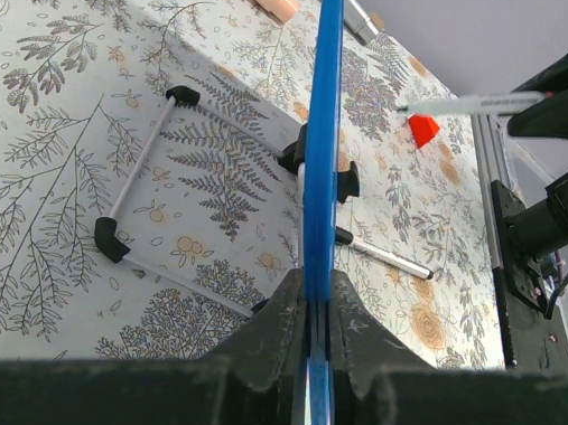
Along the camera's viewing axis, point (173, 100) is 13.9 inches out.
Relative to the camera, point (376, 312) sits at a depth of 14.6 inches.
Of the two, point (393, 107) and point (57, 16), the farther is point (393, 107).
